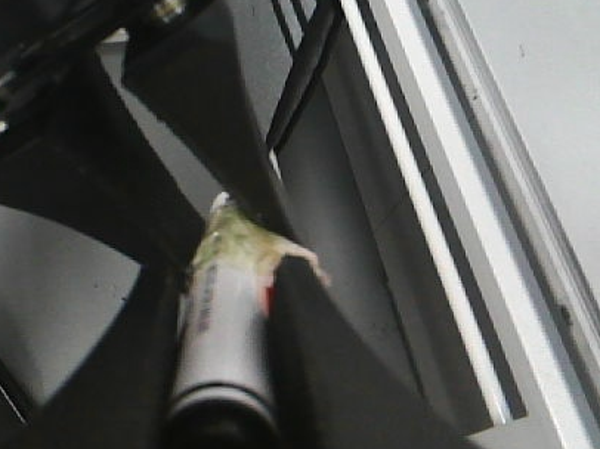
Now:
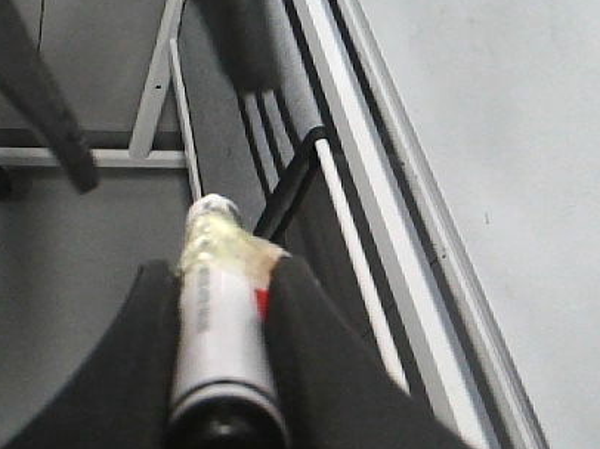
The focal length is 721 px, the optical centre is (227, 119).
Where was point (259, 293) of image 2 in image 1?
moved
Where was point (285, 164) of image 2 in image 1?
[308, 16]
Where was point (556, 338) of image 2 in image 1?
out of view
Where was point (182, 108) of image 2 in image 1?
out of view
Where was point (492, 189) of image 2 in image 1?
[528, 16]
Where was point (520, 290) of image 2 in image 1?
[560, 127]
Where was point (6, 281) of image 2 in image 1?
hidden
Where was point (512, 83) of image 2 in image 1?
out of view
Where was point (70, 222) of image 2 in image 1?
hidden
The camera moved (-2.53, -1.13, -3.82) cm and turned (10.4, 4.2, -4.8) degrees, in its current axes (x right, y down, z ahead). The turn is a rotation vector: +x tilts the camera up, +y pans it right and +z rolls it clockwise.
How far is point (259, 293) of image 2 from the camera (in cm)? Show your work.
In image 1: it moved, so can't triangulate
Depth ≈ 11.7 cm
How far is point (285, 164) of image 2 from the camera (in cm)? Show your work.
In image 1: (308, 16)
Lens distortion: small
With the camera's turn undone = (308, 16) rotated by (-10.4, -4.2, 4.8) degrees = (257, 153)
Shift in x = 257 - 285 = -28 px
Pixels from centre = 257 - 227 = 30 px
Depth = (focal length × move right - pixels from centre × move ahead) / shift = (721 × (-2.53) - 30 × (-3.82)) / (-28) = (-1824.13 - (-114.6)) / (-28) = -1709.53 / (-28) = 61.1 cm
